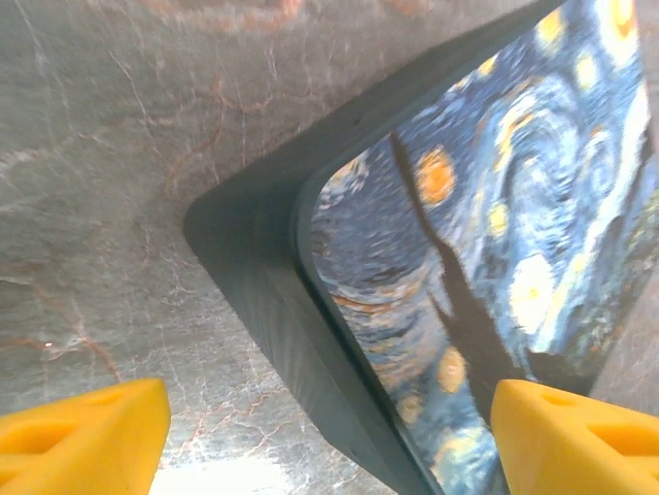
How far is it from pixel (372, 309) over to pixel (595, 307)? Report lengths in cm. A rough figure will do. 11
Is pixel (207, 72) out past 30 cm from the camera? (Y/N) N
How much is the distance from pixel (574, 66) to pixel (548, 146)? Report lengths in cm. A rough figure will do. 3
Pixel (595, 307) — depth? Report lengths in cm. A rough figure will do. 15
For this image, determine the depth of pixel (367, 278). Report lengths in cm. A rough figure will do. 8
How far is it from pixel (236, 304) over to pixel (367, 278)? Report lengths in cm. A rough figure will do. 7
